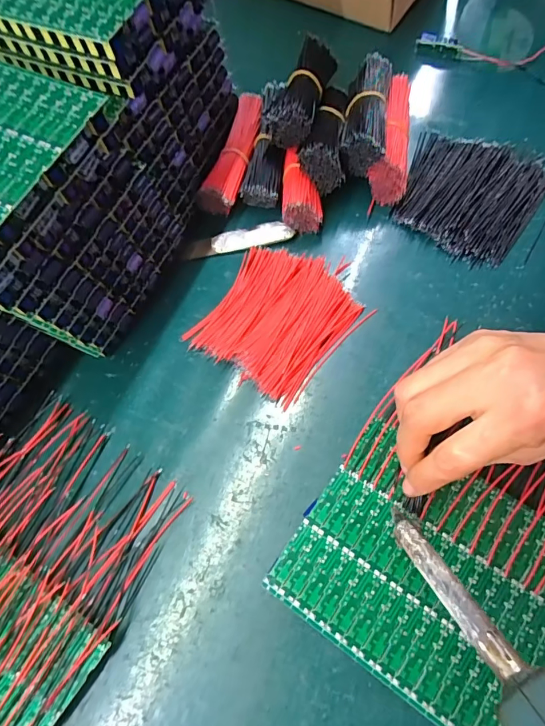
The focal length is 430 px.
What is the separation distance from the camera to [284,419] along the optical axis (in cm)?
29.8

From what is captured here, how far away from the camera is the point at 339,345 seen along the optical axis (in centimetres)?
31.5

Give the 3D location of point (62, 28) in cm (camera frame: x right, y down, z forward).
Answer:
(-11.0, -17.6, 25.4)

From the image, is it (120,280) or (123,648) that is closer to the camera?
(123,648)

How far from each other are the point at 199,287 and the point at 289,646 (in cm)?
25.9

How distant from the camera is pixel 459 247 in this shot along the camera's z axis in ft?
1.082

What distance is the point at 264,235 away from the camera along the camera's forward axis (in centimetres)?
35.9

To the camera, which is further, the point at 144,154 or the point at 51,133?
the point at 144,154

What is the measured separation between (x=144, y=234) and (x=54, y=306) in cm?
8.9

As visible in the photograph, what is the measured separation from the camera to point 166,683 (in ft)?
0.779

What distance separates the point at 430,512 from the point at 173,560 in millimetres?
162

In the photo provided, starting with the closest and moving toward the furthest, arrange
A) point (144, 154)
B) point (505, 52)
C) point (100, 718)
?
point (100, 718), point (144, 154), point (505, 52)

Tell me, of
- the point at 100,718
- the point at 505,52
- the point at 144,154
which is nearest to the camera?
the point at 100,718

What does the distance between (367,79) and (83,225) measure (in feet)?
0.852

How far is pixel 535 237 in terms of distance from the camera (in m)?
0.330

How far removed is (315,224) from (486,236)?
131mm

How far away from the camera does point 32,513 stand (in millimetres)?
278

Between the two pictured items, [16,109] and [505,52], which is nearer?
[16,109]

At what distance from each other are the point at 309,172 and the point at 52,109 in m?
0.173

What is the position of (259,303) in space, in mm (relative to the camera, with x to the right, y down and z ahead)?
(-8, -43, 330)

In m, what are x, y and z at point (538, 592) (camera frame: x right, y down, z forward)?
(0.148, 0.128, 0.221)

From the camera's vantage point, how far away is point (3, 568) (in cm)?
26.1

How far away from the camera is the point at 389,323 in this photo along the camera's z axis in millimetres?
316
